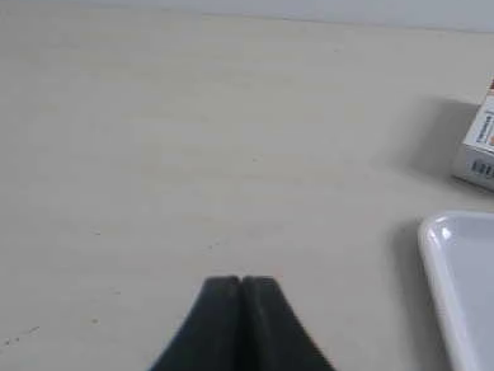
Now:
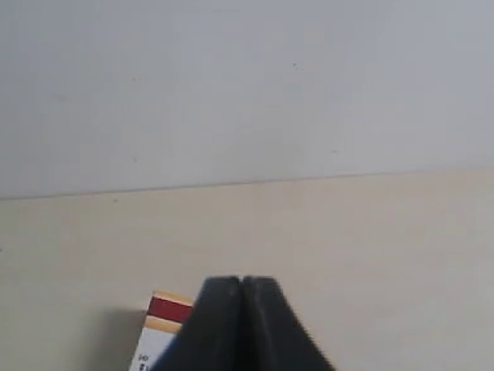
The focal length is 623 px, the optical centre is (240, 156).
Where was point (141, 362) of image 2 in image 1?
[487, 116]
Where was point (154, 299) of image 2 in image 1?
out of view
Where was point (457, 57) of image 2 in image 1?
out of view
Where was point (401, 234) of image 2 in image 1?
out of view
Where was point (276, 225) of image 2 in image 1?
out of view
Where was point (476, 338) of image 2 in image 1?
out of view
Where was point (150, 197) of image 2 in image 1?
[476, 37]
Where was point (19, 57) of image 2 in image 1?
out of view
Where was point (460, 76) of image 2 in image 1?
out of view
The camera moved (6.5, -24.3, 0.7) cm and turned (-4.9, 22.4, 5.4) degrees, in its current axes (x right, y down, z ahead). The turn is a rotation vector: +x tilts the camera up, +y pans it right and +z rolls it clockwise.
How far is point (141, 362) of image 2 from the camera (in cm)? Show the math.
In image 1: (487, 116)
Lens distortion: small
Corrected for the turn = (487, 116) rotated by (4.9, -22.4, -5.4) degrees = (226, 56)
Disparity in y = 56 - 362 = -306 px
Pixels from centre = 56 - 156 = -100 px
Depth = (focal length * move down - pixels from centre * move ahead) / disparity = (623 * (-24.3) - (-100) * 0.7) / (-306) = (-15138.9 - (-70)) / (-306) = -15068.9 / (-306) = 49.2 cm
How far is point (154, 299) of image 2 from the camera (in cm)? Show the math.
In image 1: out of view, so can't triangulate
Depth by eye ≈ 54.2 cm
